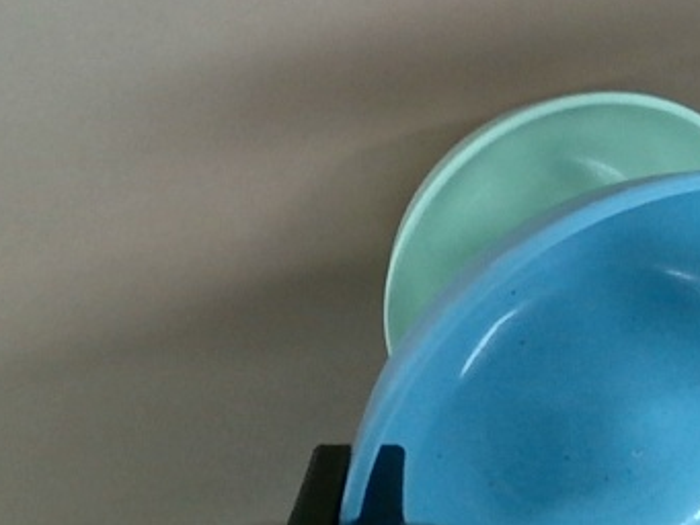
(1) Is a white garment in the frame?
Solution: No.
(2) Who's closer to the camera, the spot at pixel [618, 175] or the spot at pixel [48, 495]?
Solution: Looks like the spot at pixel [618, 175].
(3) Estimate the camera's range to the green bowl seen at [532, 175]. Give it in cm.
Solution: The camera is 27.2 cm from the green bowl seen at [532, 175].
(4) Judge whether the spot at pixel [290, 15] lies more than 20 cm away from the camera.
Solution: Yes.
